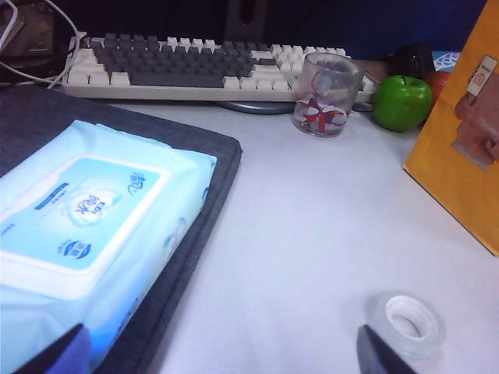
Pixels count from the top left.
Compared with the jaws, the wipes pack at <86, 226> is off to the left.
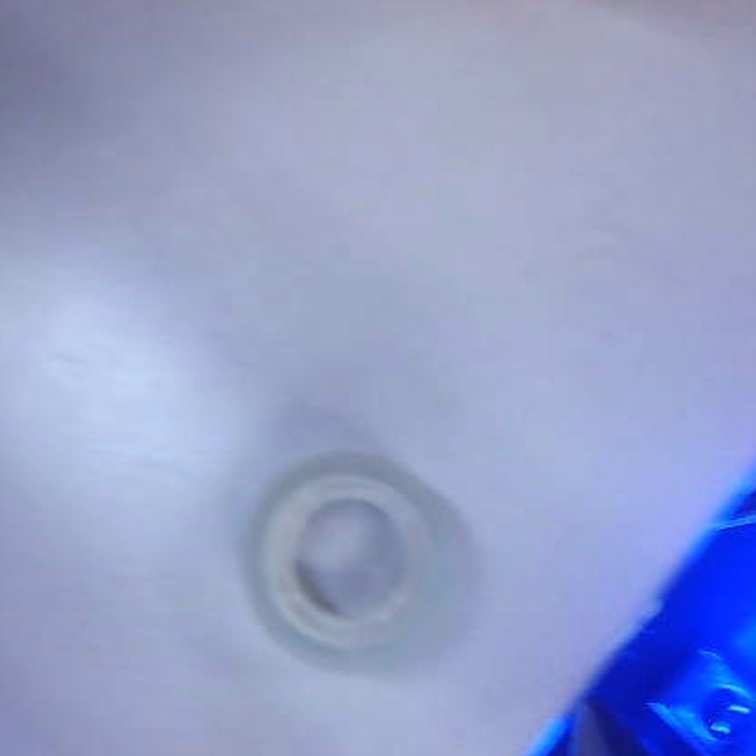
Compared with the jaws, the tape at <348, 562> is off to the right.
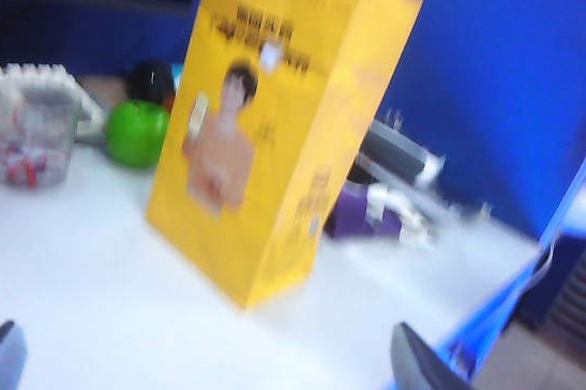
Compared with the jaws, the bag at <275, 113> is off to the right.
